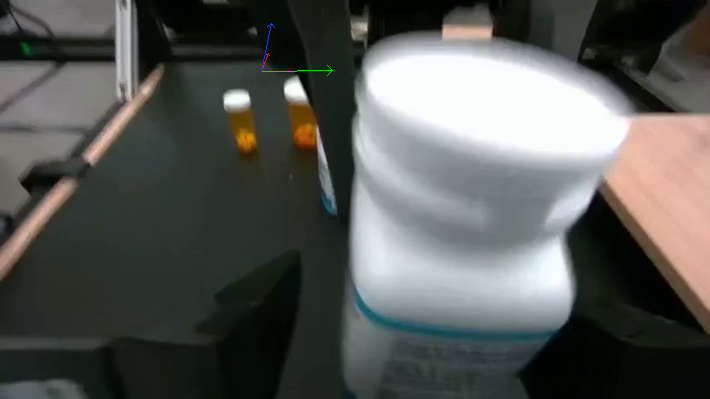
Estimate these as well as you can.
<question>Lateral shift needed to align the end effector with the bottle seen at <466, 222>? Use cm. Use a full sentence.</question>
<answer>The side offset from the fingertips to the bottle seen at <466, 222> works out to 0.6 cm right.</answer>
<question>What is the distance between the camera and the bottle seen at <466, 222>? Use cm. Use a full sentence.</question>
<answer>From the viewpoint of this photo, the bottle seen at <466, 222> is 5.5 cm away.</answer>
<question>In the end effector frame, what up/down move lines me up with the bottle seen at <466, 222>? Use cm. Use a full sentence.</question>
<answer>Seen from the wrist camera, the bottle seen at <466, 222> sits off the gripper axis vertically, at 3.3 cm up.</answer>
